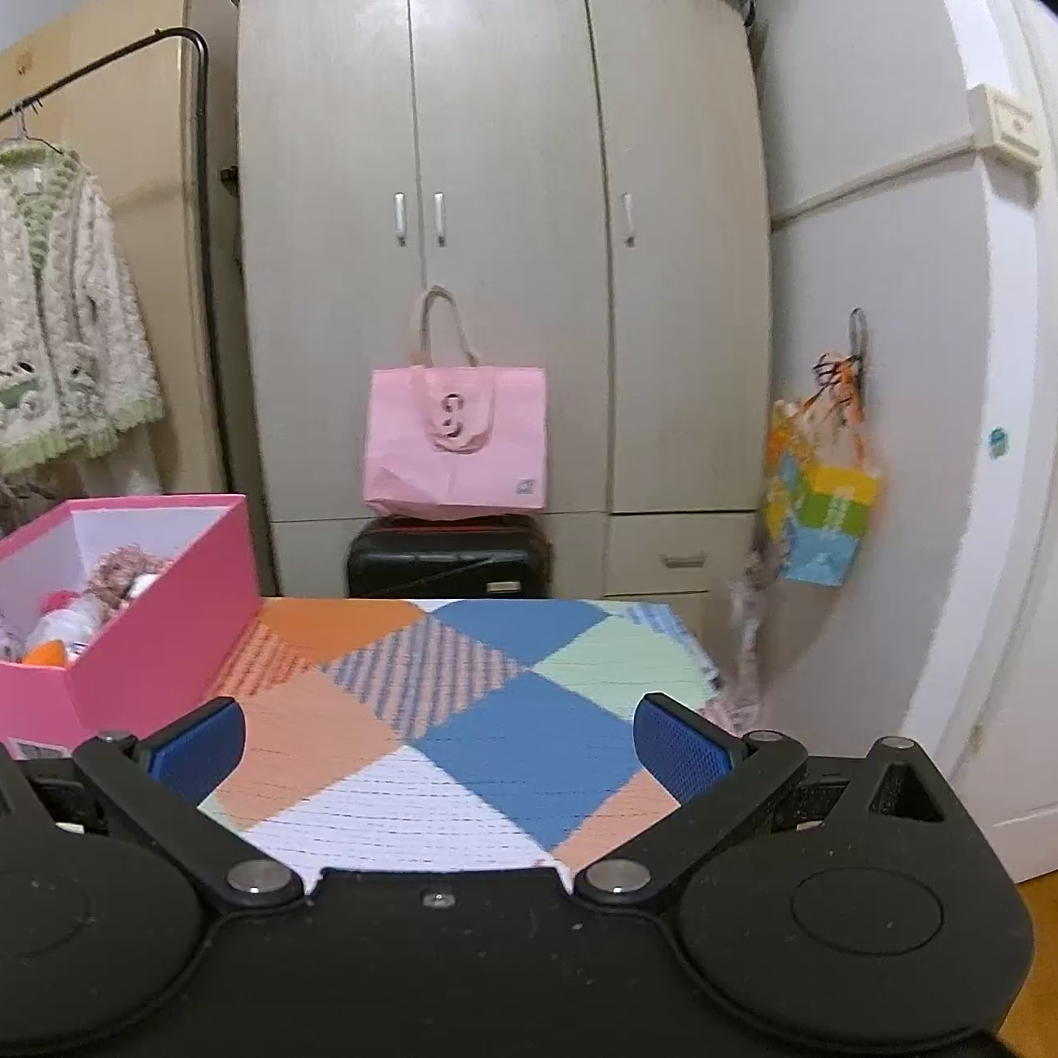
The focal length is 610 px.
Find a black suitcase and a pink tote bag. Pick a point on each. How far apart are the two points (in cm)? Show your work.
Black suitcase: pixel (447, 558), depth ≈ 102.3 cm
Pink tote bag: pixel (455, 439), depth ≈ 104.7 cm
Difference across the image ≈ 20.8 cm
Depth difference = 104.7 - 102.3 = 2.4 cm
Total distance = √(difference across the image² + depth difference²) = √(20.8² + 2.4²) = 20.9 cm
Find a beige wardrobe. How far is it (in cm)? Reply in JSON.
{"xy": [504, 243], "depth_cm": 101.3}
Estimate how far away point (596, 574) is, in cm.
126.9
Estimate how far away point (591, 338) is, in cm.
107.6
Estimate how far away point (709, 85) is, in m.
0.837
